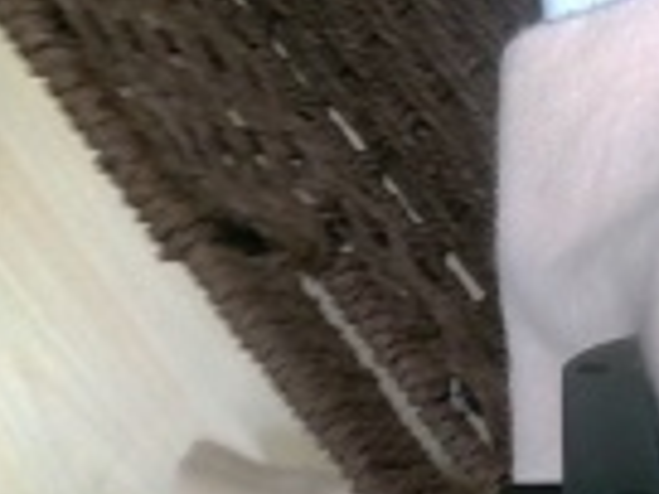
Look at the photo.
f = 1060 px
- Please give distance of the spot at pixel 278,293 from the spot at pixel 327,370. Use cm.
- 1.8 cm
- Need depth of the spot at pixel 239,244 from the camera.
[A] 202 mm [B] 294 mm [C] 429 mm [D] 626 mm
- A
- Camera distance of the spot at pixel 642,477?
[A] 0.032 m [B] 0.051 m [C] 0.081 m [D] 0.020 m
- C
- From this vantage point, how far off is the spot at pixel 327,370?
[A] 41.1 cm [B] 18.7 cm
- B
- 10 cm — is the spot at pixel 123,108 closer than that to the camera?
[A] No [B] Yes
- A
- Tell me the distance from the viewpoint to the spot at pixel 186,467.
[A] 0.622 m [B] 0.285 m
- B
